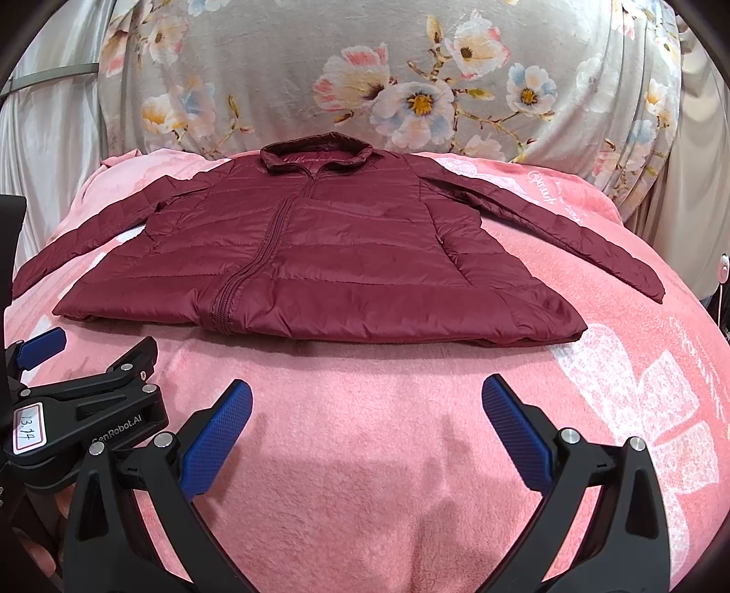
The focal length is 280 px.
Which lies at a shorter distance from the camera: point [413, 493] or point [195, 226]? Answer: Point [413, 493]
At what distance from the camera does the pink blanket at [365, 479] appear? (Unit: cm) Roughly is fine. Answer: 12 centimetres
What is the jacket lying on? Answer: On a pink blanket
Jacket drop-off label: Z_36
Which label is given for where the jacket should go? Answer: Z_36
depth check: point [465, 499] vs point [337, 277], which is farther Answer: Point [337, 277]
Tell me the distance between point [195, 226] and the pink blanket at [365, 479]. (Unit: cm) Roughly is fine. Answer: 33 centimetres
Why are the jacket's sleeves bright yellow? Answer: The sleeves aren't yellow; they are dark red like the rest of the jacket.
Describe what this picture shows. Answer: A dark red quilted jacket is spread out on a pink blanket in front of a floral fabric backdrop, with a black and blue gripper in the foreground.
